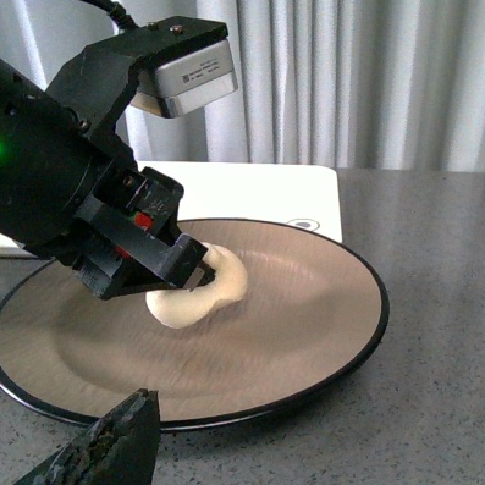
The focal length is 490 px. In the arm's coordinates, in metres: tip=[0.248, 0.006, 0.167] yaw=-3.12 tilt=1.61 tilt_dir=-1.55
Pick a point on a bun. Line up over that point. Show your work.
Bun: at (204, 297)
Where the gripper would land: below the picture
Error right in the picture ≈ -0.070 m
Error up in the picture ≈ 0.175 m
Picture right, in the arm's axes = (cos(yaw), sin(yaw)) = (cos(-3.12), sin(-3.12)) = (-1.000, -0.022)
Picture up, in the arm's axes = (-sin(yaw), cos(yaw)) = (0.022, -1.000)
Move = error right × picture right + error up × picture up = -0.070 × (-1.000, -0.022) + 0.175 × (0.022, -1.000) = (0.074, -0.173) m
Target = tip + move = (0.248, 0.006) + (0.074, -0.173) = (0.322, -0.167) m
Length of the move = √(0.074² + (-0.173)²) = 0.188 m
Lined up to begin with (within 0.02 m)? 0.188 ≥ 0.02, so no
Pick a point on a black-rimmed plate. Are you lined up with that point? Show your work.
Black-rimmed plate: at (307, 326)
Where the gripper would land: below the picture
Error right in the picture ≈ -0.010 m
Error up in the picture ≈ 0.178 m
Picture right, in the arm's axes = (cos(yaw), sin(yaw)) = (cos(-3.12), sin(-3.12)) = (-1.000, -0.022)
Picture up, in the arm's axes = (-sin(yaw), cos(yaw)) = (0.022, -1.000)
Move = error right × picture right + error up × picture up = -0.010 × (-1.000, -0.022) + 0.178 × (0.022, -1.000) = (0.014, -0.178) m
Target = tip + move = (0.248, 0.006) + (0.014, -0.178) = (0.262, -0.172) m
Length of the move = √(0.014² + (-0.178)²) = 0.179 m
Lined up (within 0.02 m)? 0.179 ≥ 0.02, so no
